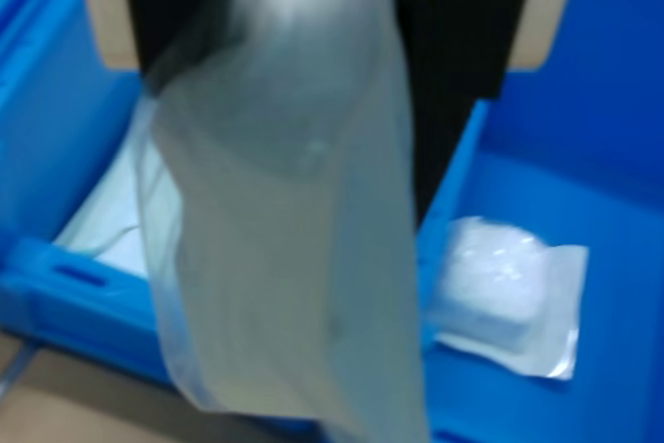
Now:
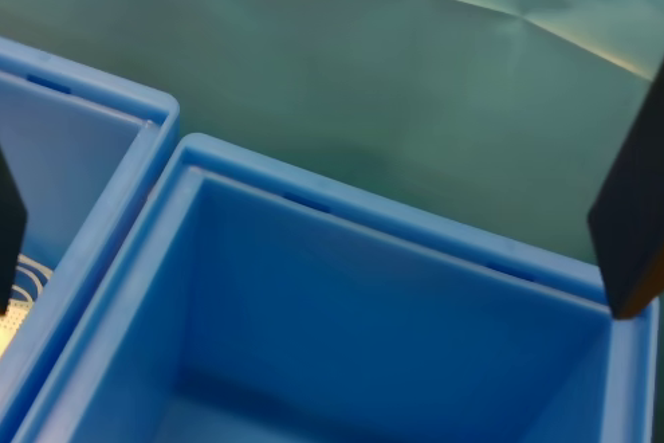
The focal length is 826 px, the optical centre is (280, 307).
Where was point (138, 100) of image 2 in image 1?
out of view
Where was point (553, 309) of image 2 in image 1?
out of view
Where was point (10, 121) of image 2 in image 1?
out of view
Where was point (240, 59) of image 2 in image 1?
out of view
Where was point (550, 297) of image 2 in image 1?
out of view
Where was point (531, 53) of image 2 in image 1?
out of view
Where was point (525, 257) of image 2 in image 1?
out of view
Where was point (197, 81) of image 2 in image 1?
out of view
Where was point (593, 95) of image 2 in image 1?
out of view
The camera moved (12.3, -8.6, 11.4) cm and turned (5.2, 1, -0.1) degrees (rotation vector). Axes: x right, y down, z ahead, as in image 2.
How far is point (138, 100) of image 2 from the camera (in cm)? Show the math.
In image 1: out of view, so can't triangulate
Estimated depth ≈ 27.0 cm
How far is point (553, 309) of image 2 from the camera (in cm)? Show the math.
In image 1: out of view, so can't triangulate
Estimated depth ≈ 26.6 cm
